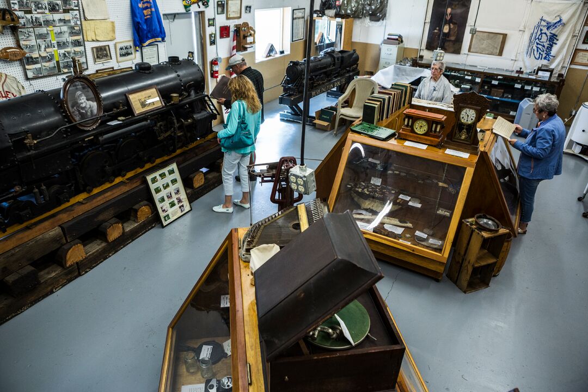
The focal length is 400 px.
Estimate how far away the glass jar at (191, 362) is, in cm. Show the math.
Edges: (189, 351), (192, 373)
Real size: about 13.9 cm
Apparent size = sqrt((192 - 189)^2 + (373 - 351)^2) = 22 px
Depth = focal length * real size / apparent size = 400 * 13.9 / 22 = 252.7 cm
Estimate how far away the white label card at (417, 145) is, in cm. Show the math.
Edges: (404, 142), (426, 147)
Real size: about 24.1 cm
Apparent size = sqrt((426 - 404)^2 + (147 - 142)^2) = 23 px
Depth = focal length * real size / apparent size = 400 * 24.1 / 23 = 419.1 cm
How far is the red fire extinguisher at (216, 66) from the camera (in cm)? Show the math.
Edges: (217, 57), (214, 78)
Real size: about 38.5 cm
Apparent size = sqrt((217 - 214)^2 + (78 - 57)^2) = 21 px
Depth = focal length * real size / apparent size = 400 * 38.5 / 21 = 733.3 cm
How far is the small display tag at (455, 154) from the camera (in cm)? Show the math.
Edges: (445, 150), (469, 156)
Real size: about 24.8 cm
Apparent size = sqrt((469 - 445)^2 + (156 - 150)^2) = 25 px
Depth = focal length * real size / apparent size = 400 * 24.8 / 25 = 396.8 cm
